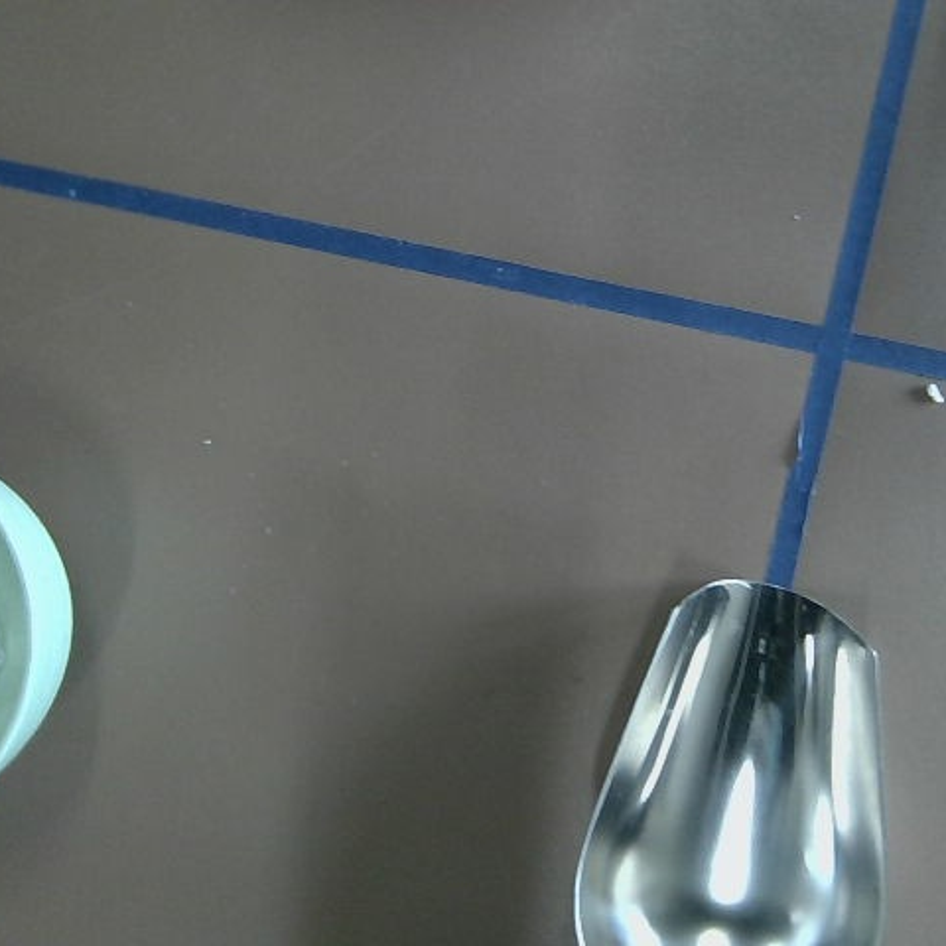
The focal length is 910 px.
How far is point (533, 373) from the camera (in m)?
0.334
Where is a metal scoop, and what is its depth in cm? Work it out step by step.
Pixel: (738, 832)
Opposite edges: (613, 763), (878, 763)
Apparent size = 878 - 613 = 265 px
Actual size: about 9.0 cm
Depth = focal length * actual size / apparent size = 910 * 9.0 / 265 = 30.9 cm
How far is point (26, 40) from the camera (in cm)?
34.7
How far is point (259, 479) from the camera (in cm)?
33.9
